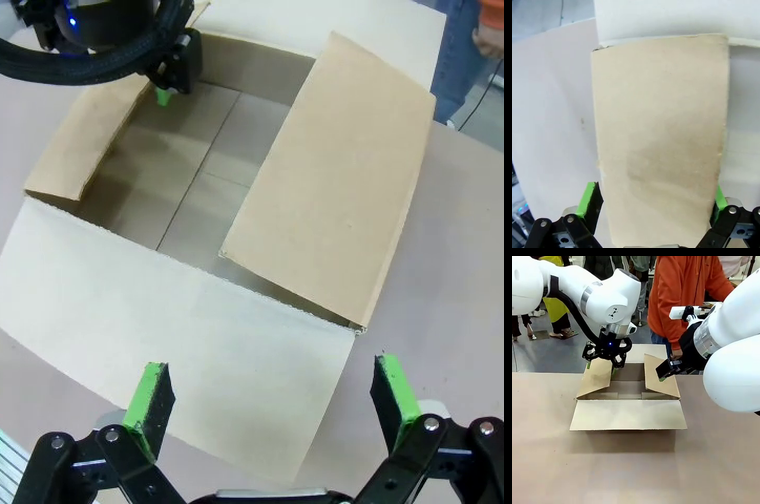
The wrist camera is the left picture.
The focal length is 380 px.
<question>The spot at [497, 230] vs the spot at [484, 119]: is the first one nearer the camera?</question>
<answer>Yes.</answer>
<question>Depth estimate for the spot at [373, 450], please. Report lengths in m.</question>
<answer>0.336</answer>
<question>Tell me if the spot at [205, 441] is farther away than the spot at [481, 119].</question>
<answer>No.</answer>
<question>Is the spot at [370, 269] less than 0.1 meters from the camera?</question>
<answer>No.</answer>
